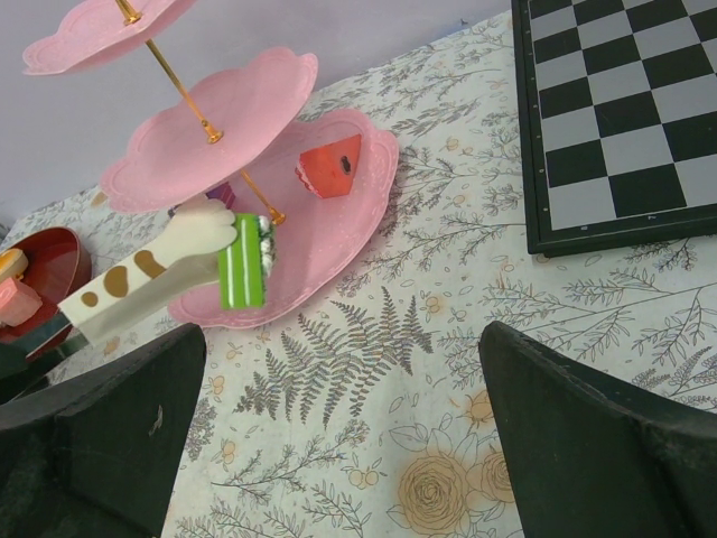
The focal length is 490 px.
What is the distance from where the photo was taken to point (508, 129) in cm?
40.6

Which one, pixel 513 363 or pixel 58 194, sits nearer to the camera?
pixel 513 363

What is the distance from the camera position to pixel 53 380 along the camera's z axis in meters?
0.489

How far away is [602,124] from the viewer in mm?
337

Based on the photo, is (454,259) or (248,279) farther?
(454,259)

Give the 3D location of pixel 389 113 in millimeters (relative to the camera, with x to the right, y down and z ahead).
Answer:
(31, -158, 496)

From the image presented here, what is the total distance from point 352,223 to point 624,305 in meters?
0.215

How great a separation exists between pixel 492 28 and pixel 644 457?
20.56 inches

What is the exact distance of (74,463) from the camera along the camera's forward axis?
77mm

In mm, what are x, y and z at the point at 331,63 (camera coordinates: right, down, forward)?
(-33, -244, 575)

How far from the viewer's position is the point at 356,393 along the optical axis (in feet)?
1.058

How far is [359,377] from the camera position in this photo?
329 mm

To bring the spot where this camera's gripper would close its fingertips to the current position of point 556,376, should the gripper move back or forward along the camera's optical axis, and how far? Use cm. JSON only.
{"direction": "back", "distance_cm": 5.0}

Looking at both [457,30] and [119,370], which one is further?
[457,30]

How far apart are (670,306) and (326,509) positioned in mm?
227

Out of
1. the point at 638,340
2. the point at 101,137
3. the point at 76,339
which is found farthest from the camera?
the point at 101,137

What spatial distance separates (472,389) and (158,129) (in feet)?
1.163

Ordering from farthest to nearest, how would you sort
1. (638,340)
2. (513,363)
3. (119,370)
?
(638,340)
(513,363)
(119,370)

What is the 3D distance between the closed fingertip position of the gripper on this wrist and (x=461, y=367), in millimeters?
172

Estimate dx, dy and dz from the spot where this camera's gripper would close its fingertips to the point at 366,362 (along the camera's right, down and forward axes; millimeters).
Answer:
(11, 44, 184)

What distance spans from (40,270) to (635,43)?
72.0 centimetres

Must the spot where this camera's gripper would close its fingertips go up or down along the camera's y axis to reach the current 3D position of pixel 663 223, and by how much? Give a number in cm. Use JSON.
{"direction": "up", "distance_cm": 4.6}

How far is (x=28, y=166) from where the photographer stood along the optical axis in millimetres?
717

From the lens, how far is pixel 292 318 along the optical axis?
38.9cm

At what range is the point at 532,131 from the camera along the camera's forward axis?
36.4cm

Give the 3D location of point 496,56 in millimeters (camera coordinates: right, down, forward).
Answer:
(133, -205, 471)

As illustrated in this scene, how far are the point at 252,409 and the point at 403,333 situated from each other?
125mm
